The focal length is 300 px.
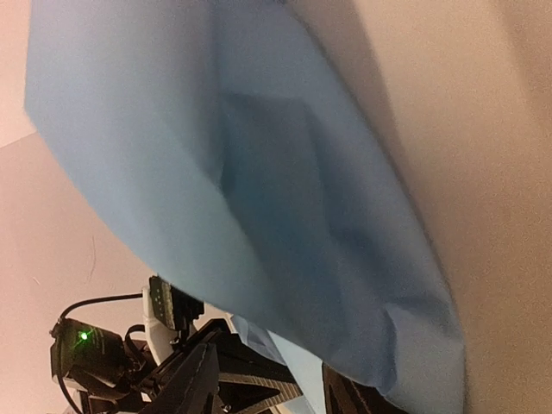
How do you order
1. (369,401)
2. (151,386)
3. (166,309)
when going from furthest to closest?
1. (151,386)
2. (166,309)
3. (369,401)

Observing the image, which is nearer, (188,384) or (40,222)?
(188,384)

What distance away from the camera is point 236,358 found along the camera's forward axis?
0.653 feet

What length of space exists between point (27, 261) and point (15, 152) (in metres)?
0.298

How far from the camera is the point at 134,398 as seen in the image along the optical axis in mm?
233

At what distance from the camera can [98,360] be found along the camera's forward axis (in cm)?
20.9

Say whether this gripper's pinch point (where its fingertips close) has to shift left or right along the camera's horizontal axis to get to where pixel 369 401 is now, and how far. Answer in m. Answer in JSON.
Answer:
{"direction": "right", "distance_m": 0.022}

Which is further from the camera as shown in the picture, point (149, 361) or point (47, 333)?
point (47, 333)

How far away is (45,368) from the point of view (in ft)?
1.798

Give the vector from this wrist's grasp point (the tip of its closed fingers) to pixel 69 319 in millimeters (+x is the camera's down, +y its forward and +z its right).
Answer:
(50, 120, -183)

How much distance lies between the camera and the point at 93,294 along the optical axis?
24.95 inches

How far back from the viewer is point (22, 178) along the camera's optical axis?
0.597 metres

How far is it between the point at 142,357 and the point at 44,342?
61.1 centimetres

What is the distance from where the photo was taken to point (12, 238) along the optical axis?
571 millimetres

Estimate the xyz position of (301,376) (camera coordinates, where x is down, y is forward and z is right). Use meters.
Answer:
(0.112, 0.174, 0.021)

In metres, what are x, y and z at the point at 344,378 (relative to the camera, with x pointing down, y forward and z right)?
(0.047, 0.071, 0.020)

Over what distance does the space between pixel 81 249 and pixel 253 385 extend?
0.631m

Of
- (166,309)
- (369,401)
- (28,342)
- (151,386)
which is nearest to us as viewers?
(369,401)

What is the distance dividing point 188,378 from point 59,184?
0.769 meters

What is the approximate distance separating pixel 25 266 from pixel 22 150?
0.311m

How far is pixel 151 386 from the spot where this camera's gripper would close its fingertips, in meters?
0.203

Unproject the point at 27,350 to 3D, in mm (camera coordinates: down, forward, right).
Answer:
(380, 542, -645)

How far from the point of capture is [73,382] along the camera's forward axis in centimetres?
19.9

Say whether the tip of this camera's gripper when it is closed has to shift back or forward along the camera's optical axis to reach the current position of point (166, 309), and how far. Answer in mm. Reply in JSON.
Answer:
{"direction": "forward", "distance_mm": 103}

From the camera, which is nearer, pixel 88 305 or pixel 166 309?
pixel 166 309

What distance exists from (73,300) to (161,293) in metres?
0.616

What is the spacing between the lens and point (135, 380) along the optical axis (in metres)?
0.229
